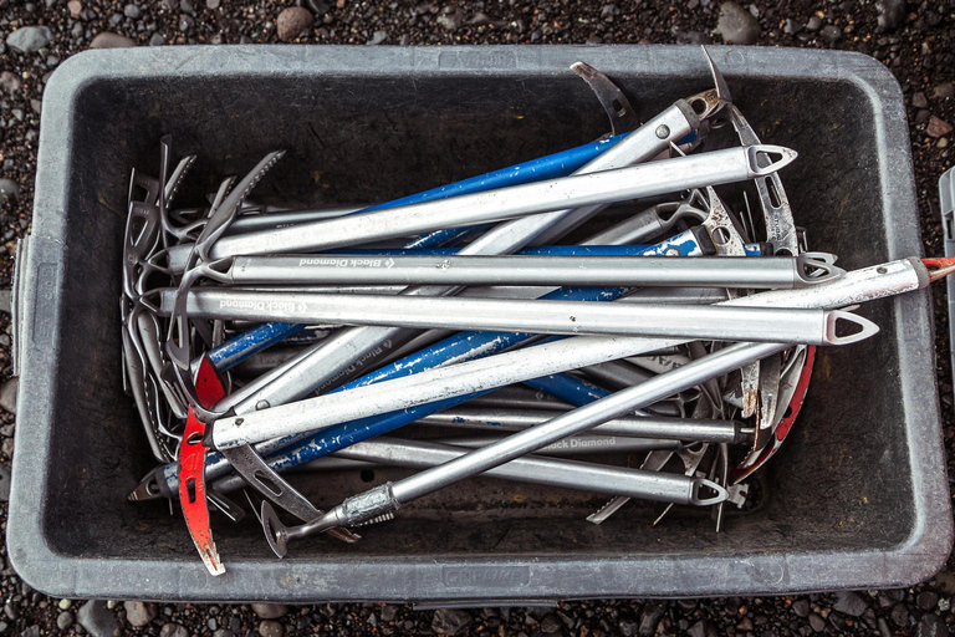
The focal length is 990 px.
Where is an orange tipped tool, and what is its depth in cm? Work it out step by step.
Location: (197, 469)
Edges: (204, 357), (209, 571)
Span in pixels = sqrt((209 - 204)^2 + (571 - 357)^2) = 214 px
Real span: about 18.6 cm
Depth = focal length * real span / span in pixels = 990 * 18.6 / 214 = 86.0 cm
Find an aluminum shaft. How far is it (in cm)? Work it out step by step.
Location: (526, 314)
Edges: (193, 304), (854, 319)
Span in pixels = sqrt((854 - 193)^2 + (319 - 304)^2) = 661 px
Real span: about 54.2 cm
Depth = focal length * real span / span in pixels = 990 * 54.2 / 661 = 81.2 cm
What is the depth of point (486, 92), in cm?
90.6
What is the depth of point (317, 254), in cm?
88.2
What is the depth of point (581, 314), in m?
0.80
